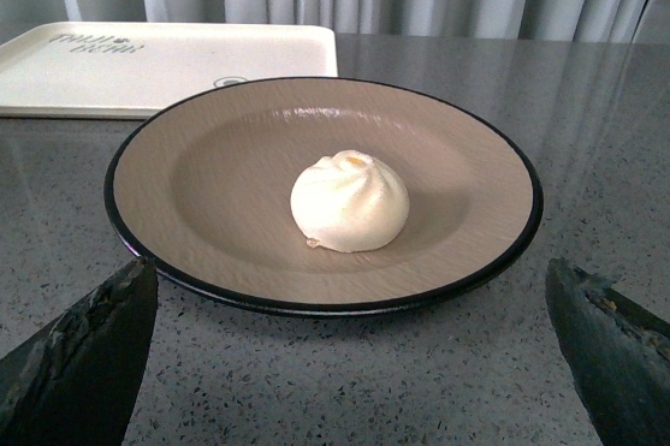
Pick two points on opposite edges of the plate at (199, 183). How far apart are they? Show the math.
Physical size ≈ 20.6 cm
Edge pixels: (105, 196), (541, 196)
Size in pixels = 541 - 105 = 436 px
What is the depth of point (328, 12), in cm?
64.9
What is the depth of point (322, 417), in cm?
18.3
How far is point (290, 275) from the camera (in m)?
0.19
